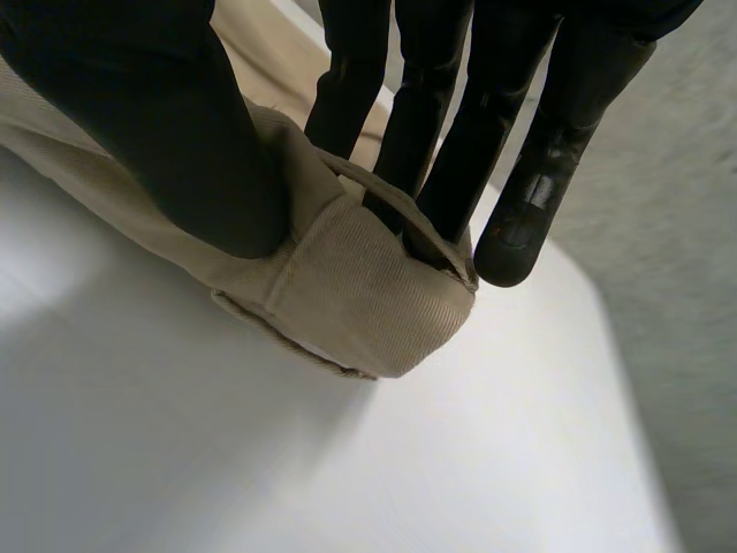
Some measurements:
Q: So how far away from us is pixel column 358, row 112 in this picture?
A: Approximately 14.7 cm
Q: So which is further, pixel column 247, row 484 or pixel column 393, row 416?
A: Pixel column 393, row 416
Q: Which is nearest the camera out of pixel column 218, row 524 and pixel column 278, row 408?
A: Pixel column 218, row 524
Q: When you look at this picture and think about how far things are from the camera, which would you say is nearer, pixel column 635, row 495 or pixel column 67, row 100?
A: Pixel column 67, row 100
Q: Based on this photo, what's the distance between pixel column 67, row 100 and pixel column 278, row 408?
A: Approximately 13.1 cm
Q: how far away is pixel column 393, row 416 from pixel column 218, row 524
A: Approximately 9.3 cm
